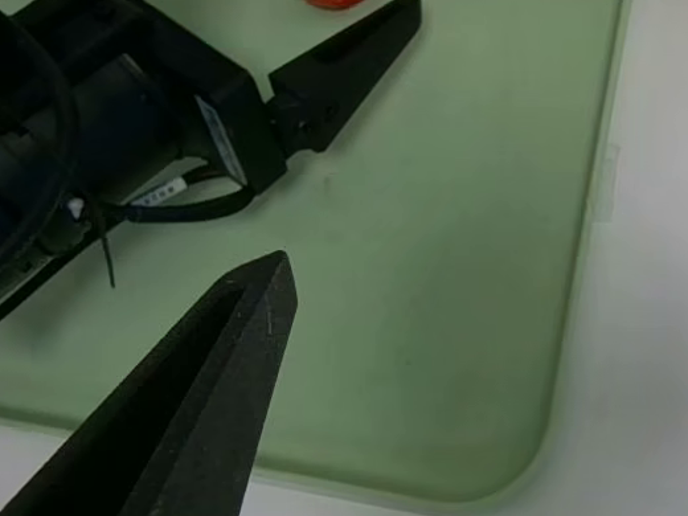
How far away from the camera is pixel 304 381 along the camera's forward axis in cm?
32.7

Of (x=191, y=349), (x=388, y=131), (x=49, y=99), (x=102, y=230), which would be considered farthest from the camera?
(x=388, y=131)

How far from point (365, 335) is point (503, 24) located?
13.5 cm

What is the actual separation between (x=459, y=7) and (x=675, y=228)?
130mm

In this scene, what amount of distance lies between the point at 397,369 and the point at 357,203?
0.07 m

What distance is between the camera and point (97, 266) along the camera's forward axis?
0.38 metres

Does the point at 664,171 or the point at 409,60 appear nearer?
the point at 664,171

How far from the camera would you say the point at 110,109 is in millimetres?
296

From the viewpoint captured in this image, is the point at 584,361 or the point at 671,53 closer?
the point at 584,361

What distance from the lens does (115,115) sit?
297mm

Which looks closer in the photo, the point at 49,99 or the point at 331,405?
the point at 49,99

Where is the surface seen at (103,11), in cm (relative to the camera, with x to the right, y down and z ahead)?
(-7.1, -7.6, 29.4)

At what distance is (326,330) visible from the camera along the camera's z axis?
0.33 m

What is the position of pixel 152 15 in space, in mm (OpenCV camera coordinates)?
(-58, -77, 299)

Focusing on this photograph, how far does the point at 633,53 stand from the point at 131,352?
0.744ft

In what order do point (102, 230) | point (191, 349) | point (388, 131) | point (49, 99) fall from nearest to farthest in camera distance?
point (191, 349) < point (49, 99) < point (102, 230) < point (388, 131)

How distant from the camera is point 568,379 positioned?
0.29 m

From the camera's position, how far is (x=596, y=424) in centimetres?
28.1

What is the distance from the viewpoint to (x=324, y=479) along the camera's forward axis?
31.3 cm

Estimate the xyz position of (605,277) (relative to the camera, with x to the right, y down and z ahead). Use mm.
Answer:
(93, 6, 297)

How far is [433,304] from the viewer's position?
317 mm

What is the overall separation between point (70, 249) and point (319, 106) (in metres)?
0.10

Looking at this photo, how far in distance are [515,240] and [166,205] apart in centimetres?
13.5
